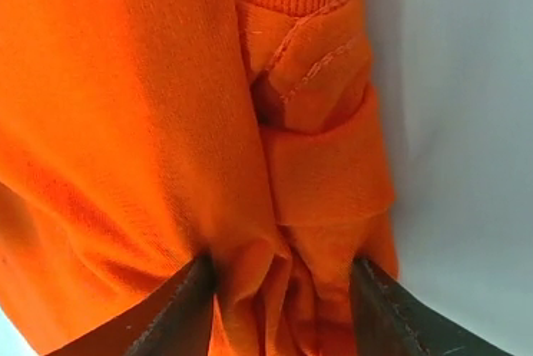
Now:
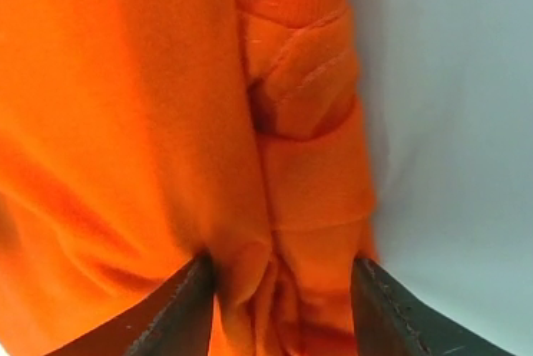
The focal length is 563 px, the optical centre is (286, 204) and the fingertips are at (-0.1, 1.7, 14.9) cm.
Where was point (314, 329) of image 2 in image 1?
[331, 327]
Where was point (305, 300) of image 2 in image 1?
[323, 297]
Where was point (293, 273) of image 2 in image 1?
[308, 269]
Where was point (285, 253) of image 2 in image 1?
[300, 248]
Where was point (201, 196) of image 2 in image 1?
[203, 196]
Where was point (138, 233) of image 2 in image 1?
[143, 232]
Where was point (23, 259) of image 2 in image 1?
[41, 255]
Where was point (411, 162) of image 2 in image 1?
[426, 159]
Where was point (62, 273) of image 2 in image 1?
[74, 270]
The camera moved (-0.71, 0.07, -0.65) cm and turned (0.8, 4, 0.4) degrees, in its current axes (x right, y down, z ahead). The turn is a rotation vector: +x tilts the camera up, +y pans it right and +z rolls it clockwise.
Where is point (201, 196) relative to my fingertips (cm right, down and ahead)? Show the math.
Same point in image 1: (203, 196)
Lens distortion: small
Without the rotation = (203, 196) rotated by (-0.8, -4, -0.4) degrees = (162, 205)
Shift in x = 162 - 201 = -39 px
Pixels from centre = 162 - 286 = -124 px
Depth = (focal length × move right - pixels from centre × move ahead) / shift = (563 × (-0.71) - (-124) × (-0.65)) / (-39) = (-399.73 - 80.6) / (-39) = -480.33 / (-39) = 12.3 cm
Right of the camera = (x - centre x) × depth / focal length = (201 - 286) × 12.3 / 563 = -1.9 cm
Down from the camera = (y - centre y) × depth / focal length = (196 - 204) × 12.3 / 563 = -0.2 cm
From the fingertips = (right, down, depth) - fingertips = (-1.9, -0.2, 12.3) - (-0.1, 1.7, 14.9) = (-1.8, -1.9, -2.6) cm
Between the fingers? no
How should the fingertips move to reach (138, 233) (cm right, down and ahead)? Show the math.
Same point in image 1: (143, 232)
Lens distortion: small
Without the rotation = (143, 232) rotated by (-0.8, -4, -0.4) degrees = (100, 242)
Shift in x = 100 - 138 = -38 px
Pixels from centre = 100 - 286 = -186 px
Depth = (focal length × move right - pixels from centre × move ahead) / shift = (563 × (-0.71) - (-186) × (-0.65)) / (-38) = (-399.73 - 120.9) / (-38) = -520.63 / (-38) = 13.7 cm
Right of the camera = (x - centre x) × depth / focal length = (138 - 286) × 13.7 / 563 = -3.6 cm
Down from the camera = (y - centre y) × depth / focal length = (233 - 204) × 13.7 / 563 = 0.7 cm
From the fingertips = (right, down, depth) - fingertips = (-3.6, 0.7, 13.7) - (-0.1, 1.7, 14.9) = (-3.5, -1.0, -1.2) cm
Between the fingers? maybe
